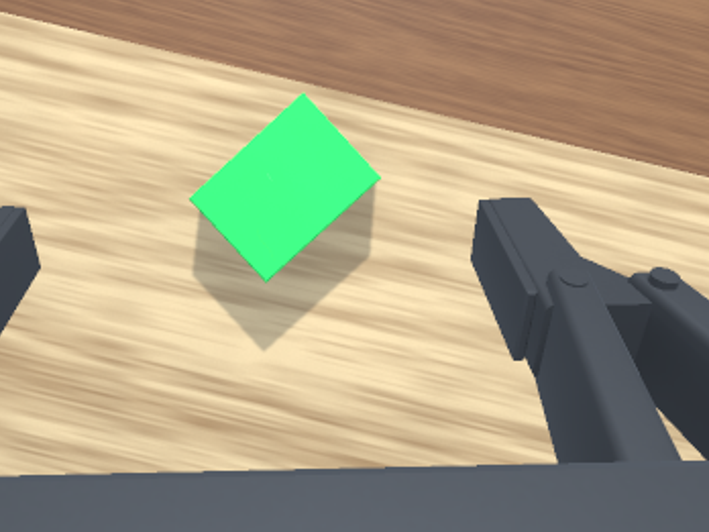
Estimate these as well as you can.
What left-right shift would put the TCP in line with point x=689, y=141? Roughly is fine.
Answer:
Roughly 17cm to the right for point x=689, y=141.
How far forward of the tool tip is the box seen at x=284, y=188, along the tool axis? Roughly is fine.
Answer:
Still 10cm.
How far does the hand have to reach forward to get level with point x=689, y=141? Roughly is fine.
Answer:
Roughly 12cm ahead of the tips.
